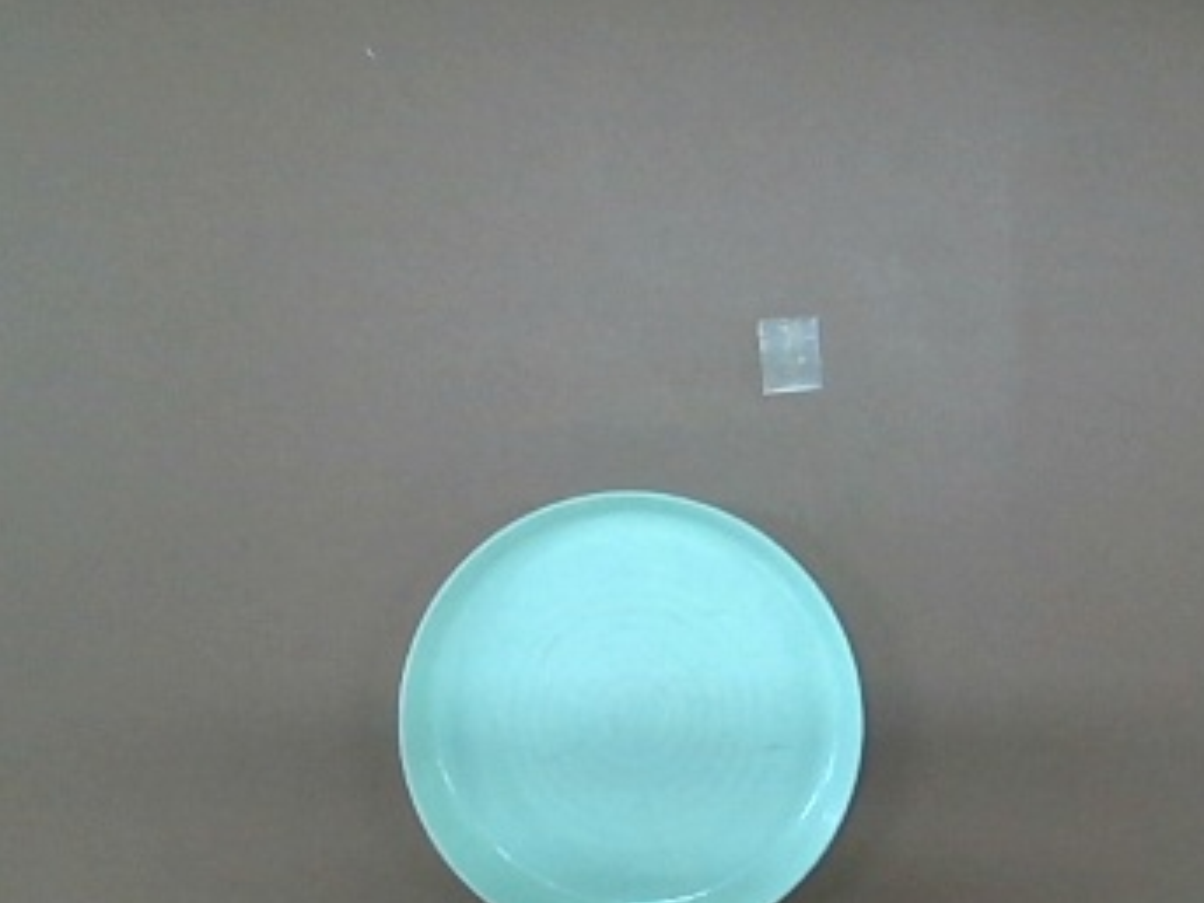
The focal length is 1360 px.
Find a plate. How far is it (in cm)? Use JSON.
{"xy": [631, 684], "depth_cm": 55.3}
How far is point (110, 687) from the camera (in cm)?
55.8
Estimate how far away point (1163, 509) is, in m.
0.547
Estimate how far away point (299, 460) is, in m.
0.554
